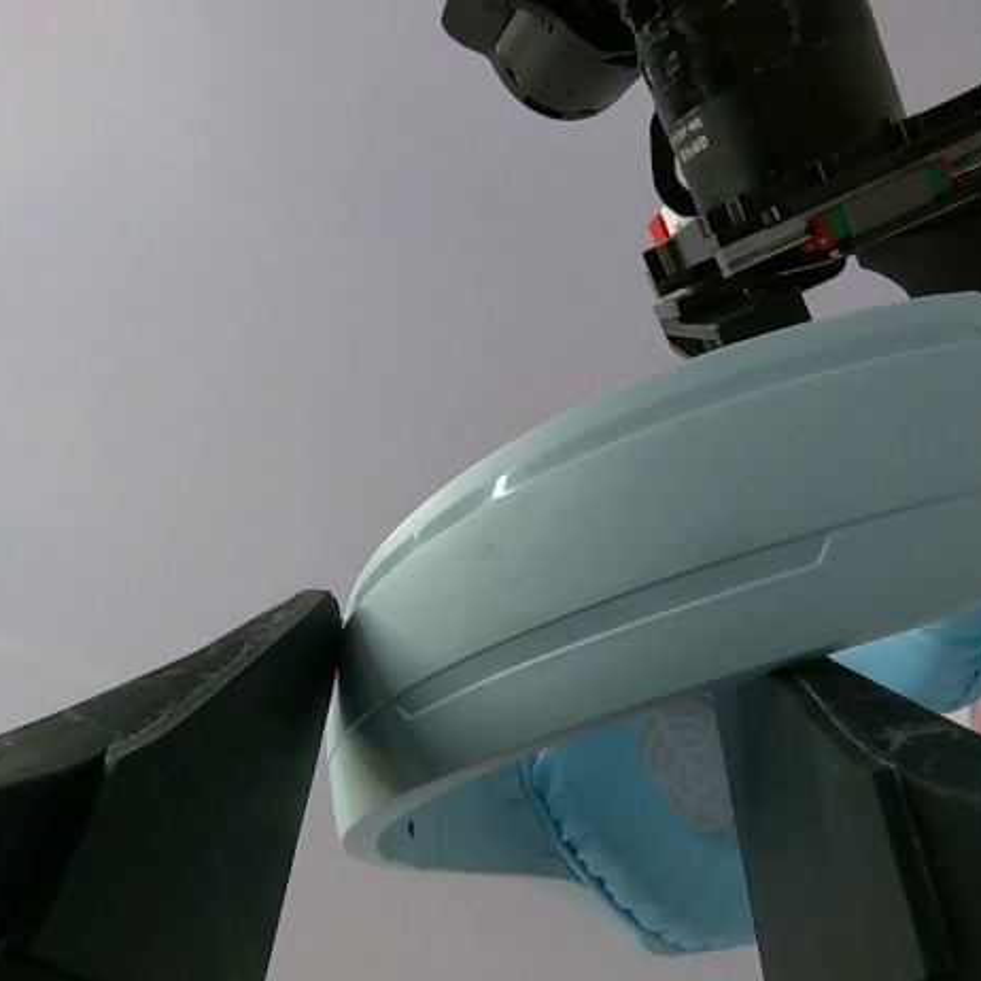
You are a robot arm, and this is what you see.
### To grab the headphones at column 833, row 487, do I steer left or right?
Right.

